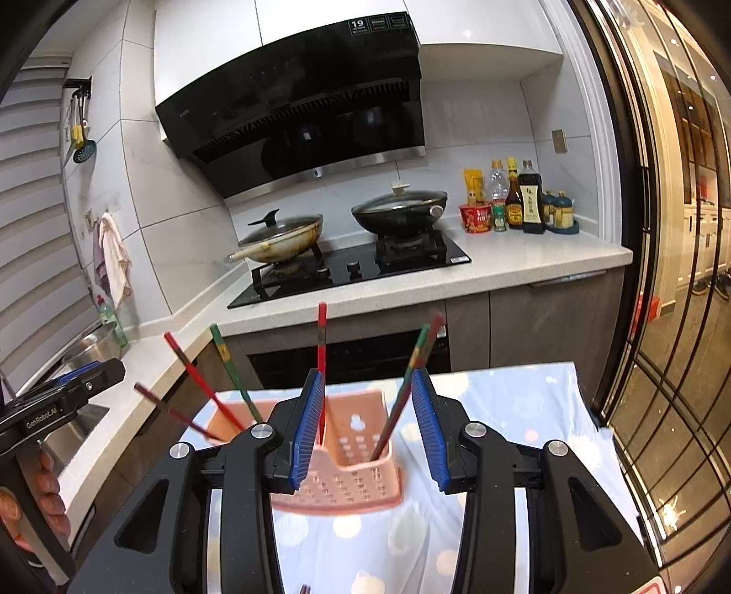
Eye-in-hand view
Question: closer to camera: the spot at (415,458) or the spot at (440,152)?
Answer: the spot at (415,458)

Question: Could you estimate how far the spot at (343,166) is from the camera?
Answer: 103.1 centimetres

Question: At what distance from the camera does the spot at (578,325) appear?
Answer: 69.8 centimetres

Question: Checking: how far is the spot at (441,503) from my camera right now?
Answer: 26.0 centimetres

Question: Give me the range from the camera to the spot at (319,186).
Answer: 112.0 centimetres

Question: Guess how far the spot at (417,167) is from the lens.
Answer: 106.7 centimetres

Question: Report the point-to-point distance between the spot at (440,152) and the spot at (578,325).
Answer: 85.2 centimetres

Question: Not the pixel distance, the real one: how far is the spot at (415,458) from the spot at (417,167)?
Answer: 108.4 centimetres

